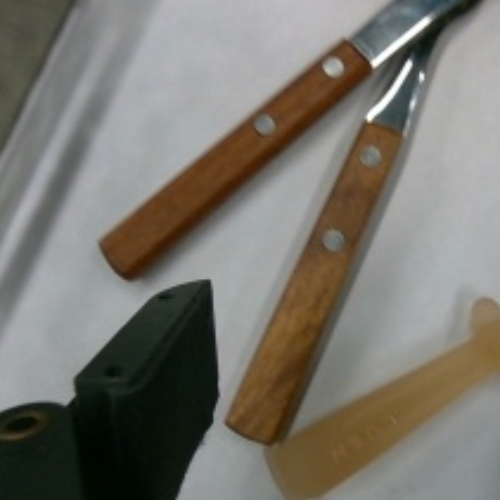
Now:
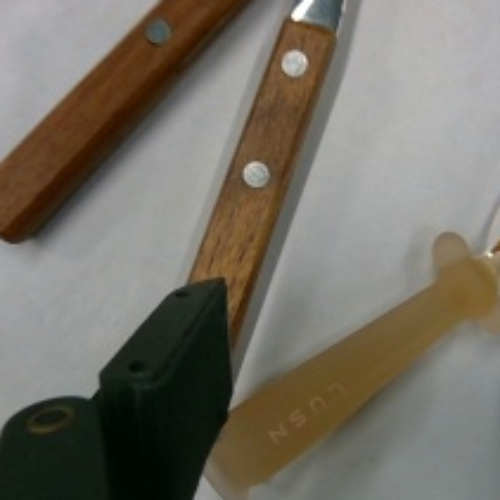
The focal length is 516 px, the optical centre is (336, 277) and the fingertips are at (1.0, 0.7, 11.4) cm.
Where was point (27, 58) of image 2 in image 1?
[153, 134]
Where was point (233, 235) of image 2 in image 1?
[311, 288]
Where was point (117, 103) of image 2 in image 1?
[227, 176]
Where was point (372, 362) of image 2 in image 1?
[417, 401]
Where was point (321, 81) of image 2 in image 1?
[388, 171]
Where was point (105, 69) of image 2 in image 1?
[220, 150]
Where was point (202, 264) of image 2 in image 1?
[284, 309]
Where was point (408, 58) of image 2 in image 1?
[458, 156]
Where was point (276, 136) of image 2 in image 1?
[351, 211]
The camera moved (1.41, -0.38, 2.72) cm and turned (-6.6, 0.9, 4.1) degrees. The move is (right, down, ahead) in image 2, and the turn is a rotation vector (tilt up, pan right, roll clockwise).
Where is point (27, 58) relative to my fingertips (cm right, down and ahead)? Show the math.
Match in image 1: (153, 134)
Lens distortion: small
With the camera's turn undone = (153, 134) rotated by (6.6, -0.9, -4.1) degrees = (124, 81)
Shift in x = 124 − 27 = 97 px
Pixels from centre = 124 − 336 = -212 px
Depth = (focal length × move right − pixels from centre × move ahead) / shift = (516 × 1.41 − (-212) × 2.72) / 97 = (727.56 − (-576.64)) / 97 = 1304.2 / 97 = 13.4 cm
Right of the camera = (x − centre x) × depth / focal length = (27 − 336) × 13.4 / 516 = -8.0 cm
Down from the camera = (y − centre y) × depth / focal length = (58 − 277) × 13.4 / 516 = -5.7 cm
Offset = (right, down, depth) − fingertips = (-8.0, -5.7, 13.4) − (1.0, 0.7, 11.4) = (-9.0, -6.4, 2.0) cm
Between the fingers? no
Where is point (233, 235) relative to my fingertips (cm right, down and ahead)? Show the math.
Match in image 1: (311, 288)
Lens distortion: small
With the camera's turn undone = (311, 288) rotated by (6.6, -0.9, -4.1) degrees = (301, 231)
Shift in x = 301 − 233 = 68 px
Pixels from centre = 301 − 336 = -35 px
Depth = (focal length × move right − pixels from centre × move ahead) / shift = (516 × 1.41 − (-35) × 2.72) / 68 = (727.56 − (-95.2)) / 68 = 822.76 / 68 = 12.1 cm
Right of the camera = (x − centre x) × depth / focal length = (233 − 336) × 12.1 / 516 = -2.4 cm
Down from the camera = (y − centre y) × depth / focal length = (235 − 277) × 12.1 / 516 = -1.0 cm
Offset = (right, down, depth) − fingertips = (-2.4, -1.0, 12.1) − (1.0, 0.7, 11.4) = (-3.4, -1.7, 0.7) cm
Between the fingers? maybe
